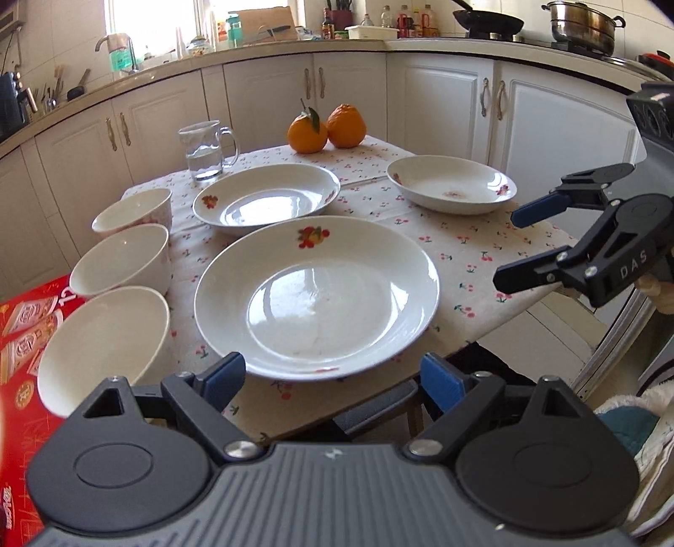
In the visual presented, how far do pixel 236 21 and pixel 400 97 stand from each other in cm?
84.6

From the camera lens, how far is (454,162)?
17.44 inches

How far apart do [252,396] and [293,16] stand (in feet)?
6.42

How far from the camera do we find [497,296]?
0.802 feet

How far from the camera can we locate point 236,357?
0.402ft

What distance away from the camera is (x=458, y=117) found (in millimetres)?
1010

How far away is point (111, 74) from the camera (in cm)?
102.7

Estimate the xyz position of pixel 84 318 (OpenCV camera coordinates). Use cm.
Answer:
(-18.5, 2.7, 17.9)

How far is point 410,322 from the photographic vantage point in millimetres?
206

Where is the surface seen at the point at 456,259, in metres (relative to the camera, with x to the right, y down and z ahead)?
(0.119, -0.022, 0.290)

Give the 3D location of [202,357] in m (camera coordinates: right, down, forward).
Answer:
(-0.097, 0.055, 0.214)

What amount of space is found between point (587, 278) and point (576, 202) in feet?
0.43

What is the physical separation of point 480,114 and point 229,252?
3.473 ft

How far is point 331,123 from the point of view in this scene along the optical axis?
569 millimetres

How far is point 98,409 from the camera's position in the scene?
6.7 centimetres

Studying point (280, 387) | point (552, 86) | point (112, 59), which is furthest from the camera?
point (112, 59)

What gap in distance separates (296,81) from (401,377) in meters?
1.32

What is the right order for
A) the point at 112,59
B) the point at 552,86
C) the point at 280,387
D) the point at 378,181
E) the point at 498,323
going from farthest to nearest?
the point at 112,59 > the point at 552,86 > the point at 378,181 > the point at 498,323 > the point at 280,387

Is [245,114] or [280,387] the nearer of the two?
[280,387]

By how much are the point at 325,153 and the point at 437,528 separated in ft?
2.02

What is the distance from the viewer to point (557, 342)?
82.7 cm

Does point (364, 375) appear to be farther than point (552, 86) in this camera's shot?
No
